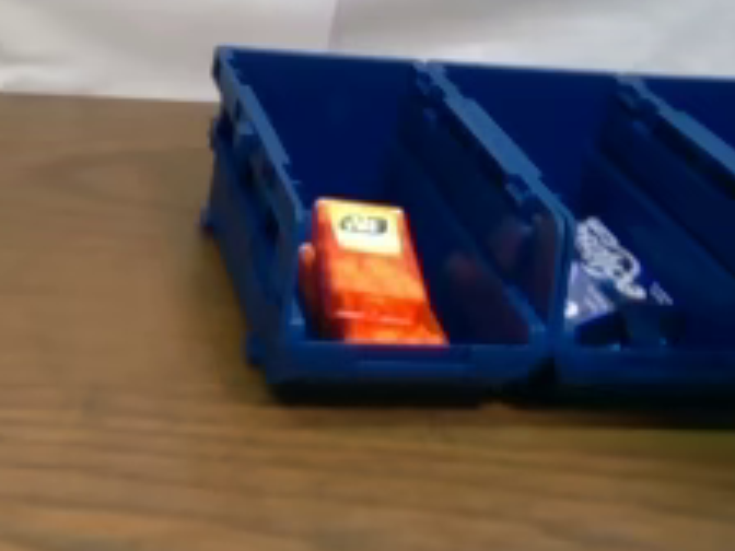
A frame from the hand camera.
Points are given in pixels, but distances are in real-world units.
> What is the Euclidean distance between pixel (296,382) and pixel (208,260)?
About 10.5 cm
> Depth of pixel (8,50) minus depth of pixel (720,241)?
About 10.0 cm
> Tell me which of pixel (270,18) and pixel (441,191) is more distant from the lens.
Pixel (270,18)
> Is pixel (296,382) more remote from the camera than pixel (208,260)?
No
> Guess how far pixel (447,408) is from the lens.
About 42.8 cm
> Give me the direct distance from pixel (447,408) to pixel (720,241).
About 13.5 cm
